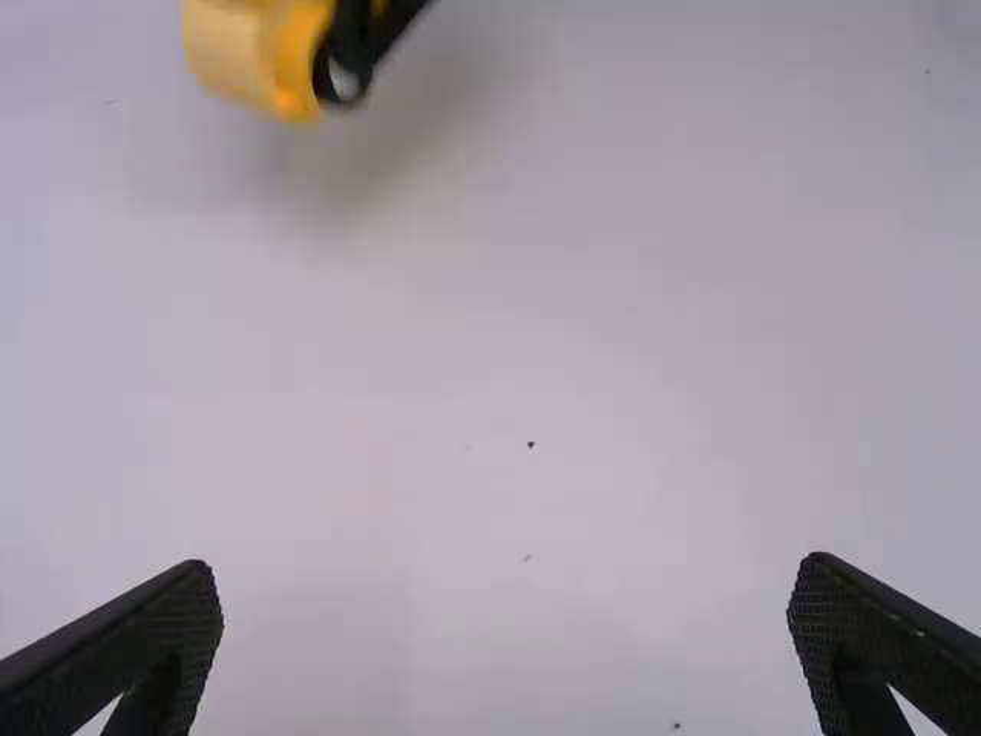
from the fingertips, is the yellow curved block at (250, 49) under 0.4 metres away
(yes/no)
yes
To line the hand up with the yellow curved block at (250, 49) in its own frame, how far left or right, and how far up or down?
left by 0.078 metres; up by 0.082 metres
